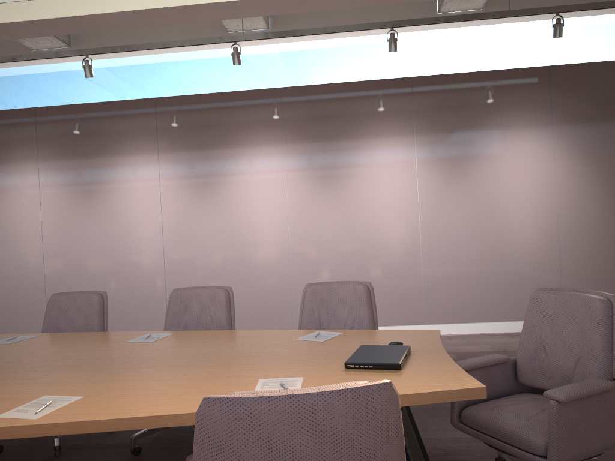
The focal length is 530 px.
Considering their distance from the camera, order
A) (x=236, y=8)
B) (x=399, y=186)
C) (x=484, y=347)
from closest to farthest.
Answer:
(x=236, y=8) < (x=484, y=347) < (x=399, y=186)

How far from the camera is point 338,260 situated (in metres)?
6.34

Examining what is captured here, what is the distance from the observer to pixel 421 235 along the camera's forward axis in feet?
20.5

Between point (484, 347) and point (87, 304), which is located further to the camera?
point (484, 347)

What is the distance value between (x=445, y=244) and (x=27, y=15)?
4.88m

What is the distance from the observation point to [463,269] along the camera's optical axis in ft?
20.4

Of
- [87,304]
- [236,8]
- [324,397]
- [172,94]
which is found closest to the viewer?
[324,397]

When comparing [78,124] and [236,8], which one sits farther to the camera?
[78,124]

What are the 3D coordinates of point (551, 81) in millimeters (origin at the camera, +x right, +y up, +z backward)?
(2797, 1710, -6101)

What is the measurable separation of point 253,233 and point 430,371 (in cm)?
457

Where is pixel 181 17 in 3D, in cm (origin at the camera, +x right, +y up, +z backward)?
(-102, 173, -432)

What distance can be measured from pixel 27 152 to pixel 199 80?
7.65 ft

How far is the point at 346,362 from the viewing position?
2133 mm

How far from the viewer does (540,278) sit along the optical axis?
20.1 feet

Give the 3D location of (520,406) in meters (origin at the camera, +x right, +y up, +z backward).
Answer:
(0.98, -0.81, -2.44)

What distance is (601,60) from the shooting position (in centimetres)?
636

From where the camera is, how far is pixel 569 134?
20.0ft

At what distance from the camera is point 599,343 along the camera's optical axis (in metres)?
2.33

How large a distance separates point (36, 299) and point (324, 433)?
6.49m

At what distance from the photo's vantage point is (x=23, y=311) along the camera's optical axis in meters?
6.71

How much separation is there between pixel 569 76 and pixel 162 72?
4.93m

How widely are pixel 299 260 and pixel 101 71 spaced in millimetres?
3599
